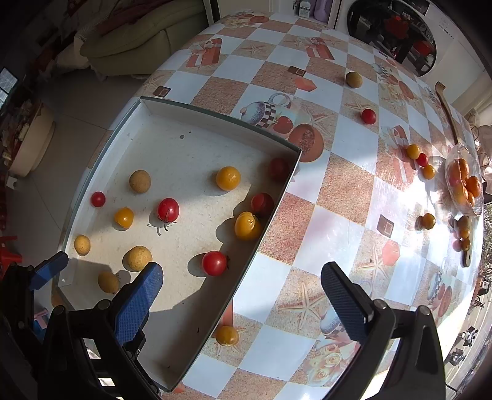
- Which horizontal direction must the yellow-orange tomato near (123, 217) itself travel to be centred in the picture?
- right
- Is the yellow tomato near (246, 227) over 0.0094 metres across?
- yep
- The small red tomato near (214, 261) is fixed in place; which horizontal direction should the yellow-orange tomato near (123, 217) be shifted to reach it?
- right
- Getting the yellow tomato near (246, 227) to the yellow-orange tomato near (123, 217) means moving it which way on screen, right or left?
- left
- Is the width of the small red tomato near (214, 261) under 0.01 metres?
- nope
